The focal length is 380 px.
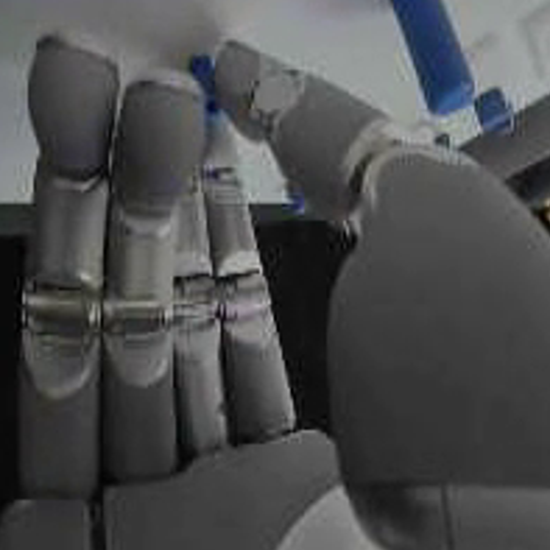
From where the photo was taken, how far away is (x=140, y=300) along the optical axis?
0.08 metres

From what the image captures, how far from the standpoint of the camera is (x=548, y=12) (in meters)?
0.14

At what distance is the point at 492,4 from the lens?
0.441 feet

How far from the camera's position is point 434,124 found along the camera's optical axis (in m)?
0.25

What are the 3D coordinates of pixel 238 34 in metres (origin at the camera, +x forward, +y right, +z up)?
(0.112, -0.012, 0.063)

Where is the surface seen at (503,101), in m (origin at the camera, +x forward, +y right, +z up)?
(0.204, 0.149, 0.087)

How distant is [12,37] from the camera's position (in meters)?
0.08

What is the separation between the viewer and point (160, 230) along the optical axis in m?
0.08

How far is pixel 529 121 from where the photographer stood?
1.170 ft

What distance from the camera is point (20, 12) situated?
75 millimetres

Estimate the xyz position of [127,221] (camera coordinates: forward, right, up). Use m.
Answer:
(0.081, -0.034, 0.009)

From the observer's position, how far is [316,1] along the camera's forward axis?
10.7cm
